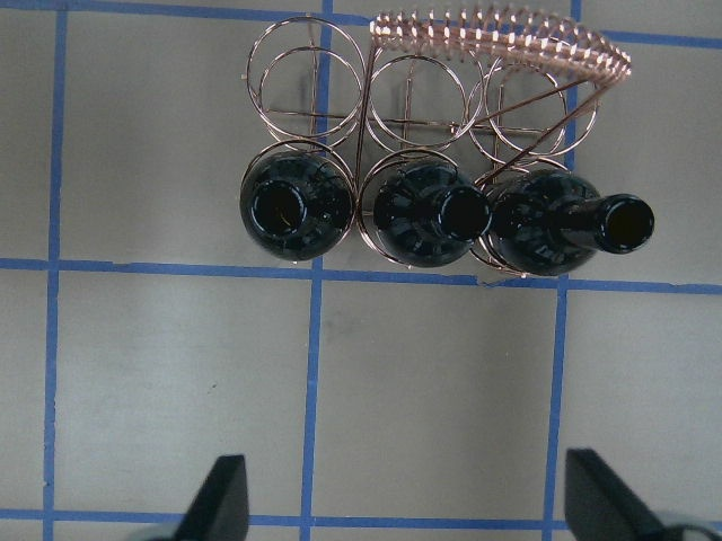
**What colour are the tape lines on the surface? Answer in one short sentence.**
The tape lines are blue.

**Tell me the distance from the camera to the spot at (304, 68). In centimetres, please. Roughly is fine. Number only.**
49

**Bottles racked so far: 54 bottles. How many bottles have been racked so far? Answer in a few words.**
54 bottles

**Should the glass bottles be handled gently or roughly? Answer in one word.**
Gently

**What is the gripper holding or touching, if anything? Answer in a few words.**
Nothing, it is empty.

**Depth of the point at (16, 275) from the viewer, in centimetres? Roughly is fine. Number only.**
49

